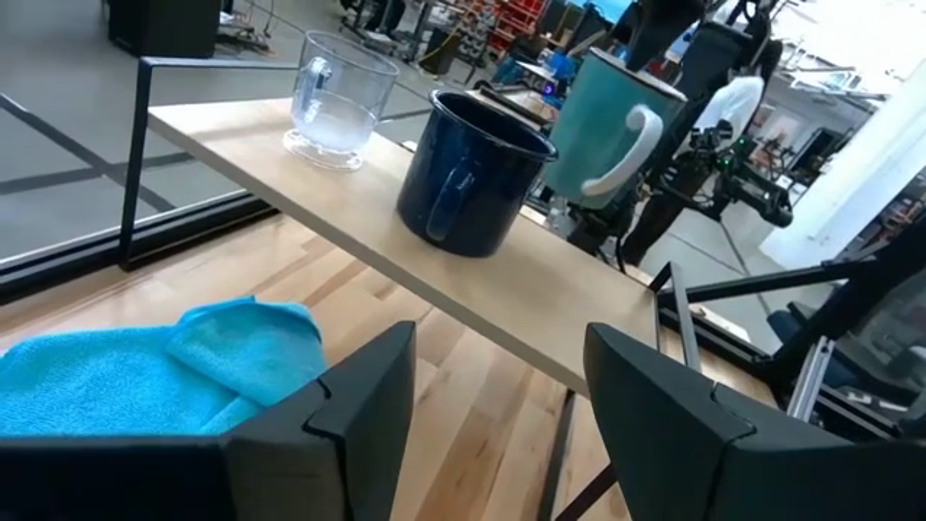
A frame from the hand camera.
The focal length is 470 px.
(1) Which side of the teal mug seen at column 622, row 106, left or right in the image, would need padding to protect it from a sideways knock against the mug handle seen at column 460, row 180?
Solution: Left.
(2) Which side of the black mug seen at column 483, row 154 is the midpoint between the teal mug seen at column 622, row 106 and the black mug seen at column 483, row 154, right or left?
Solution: Right.
